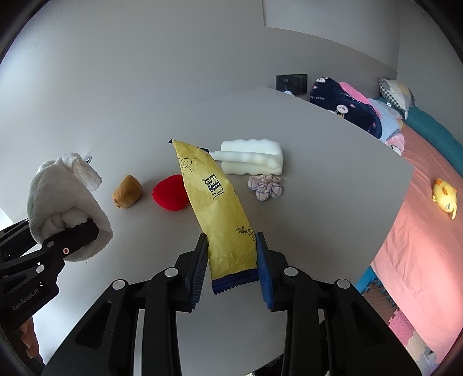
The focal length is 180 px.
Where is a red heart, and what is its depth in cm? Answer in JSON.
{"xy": [171, 194], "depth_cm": 19.1}
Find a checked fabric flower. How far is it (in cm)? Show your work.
Position in the image: (266, 188)
Edges: (250, 189), (281, 186)
Apparent size = sqrt((281 - 250)**2 + (189 - 186)**2) = 31 px
Real size ~ 3.6 cm
Distance from the camera = focal length * real size / apparent size = 180 * 3.6 / 31 = 20.9 cm
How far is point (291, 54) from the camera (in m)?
0.450
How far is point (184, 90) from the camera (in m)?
0.391
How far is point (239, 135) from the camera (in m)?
0.297
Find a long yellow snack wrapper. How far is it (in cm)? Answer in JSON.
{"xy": [220, 208], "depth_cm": 11.9}
